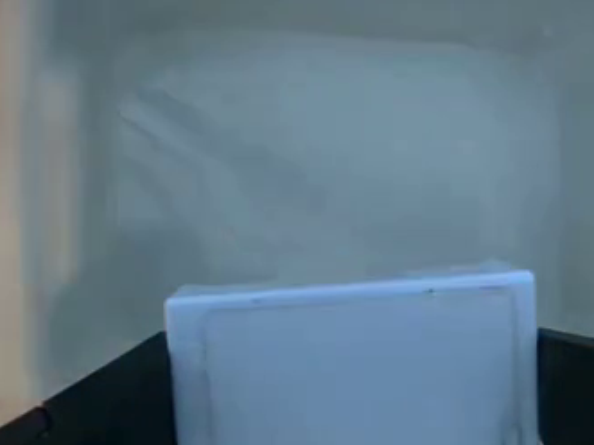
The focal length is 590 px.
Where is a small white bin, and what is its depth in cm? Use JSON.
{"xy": [397, 137], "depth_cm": 22.7}
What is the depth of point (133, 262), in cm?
20.9
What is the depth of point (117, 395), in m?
0.078
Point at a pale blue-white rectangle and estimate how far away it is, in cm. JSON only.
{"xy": [352, 379], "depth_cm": 9.7}
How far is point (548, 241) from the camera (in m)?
0.236
